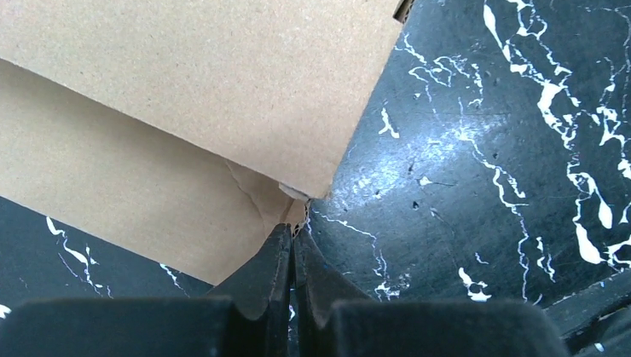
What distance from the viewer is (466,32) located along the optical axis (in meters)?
0.182

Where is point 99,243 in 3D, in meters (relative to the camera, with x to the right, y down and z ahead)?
(-0.112, 0.034, 0.184)

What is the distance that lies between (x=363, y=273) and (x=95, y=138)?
15.0 cm

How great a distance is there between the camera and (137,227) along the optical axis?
0.180 meters

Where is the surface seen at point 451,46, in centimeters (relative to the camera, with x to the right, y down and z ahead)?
(6.5, -6.4, 18.2)

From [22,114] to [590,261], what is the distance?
11.83 inches

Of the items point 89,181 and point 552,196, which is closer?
point 89,181

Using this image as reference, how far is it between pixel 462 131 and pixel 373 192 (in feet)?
0.175

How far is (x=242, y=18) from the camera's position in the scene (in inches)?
4.46

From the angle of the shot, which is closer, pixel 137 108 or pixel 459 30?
pixel 137 108

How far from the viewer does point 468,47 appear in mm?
183

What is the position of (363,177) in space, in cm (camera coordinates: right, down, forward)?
(2.4, 0.0, 18.9)

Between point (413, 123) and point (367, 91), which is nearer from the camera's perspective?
point (367, 91)

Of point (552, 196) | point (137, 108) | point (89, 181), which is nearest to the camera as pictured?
point (137, 108)

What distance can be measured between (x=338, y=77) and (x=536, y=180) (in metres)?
0.137

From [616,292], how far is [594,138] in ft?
0.300

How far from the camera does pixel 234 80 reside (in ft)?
0.378

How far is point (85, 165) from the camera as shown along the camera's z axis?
0.173m

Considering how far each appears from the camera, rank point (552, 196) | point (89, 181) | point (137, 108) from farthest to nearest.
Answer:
point (552, 196)
point (89, 181)
point (137, 108)

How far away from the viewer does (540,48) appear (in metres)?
0.185

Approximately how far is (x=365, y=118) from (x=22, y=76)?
0.535ft

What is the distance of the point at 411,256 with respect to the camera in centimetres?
19.7

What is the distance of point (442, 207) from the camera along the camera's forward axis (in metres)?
0.194
